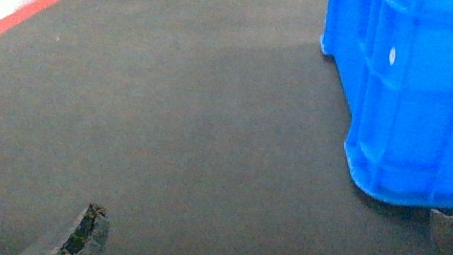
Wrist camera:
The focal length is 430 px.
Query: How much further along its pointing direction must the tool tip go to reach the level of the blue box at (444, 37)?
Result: The blue box at (444, 37): 5.9 inches.
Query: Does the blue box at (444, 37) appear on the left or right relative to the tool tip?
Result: Confirmed: right.
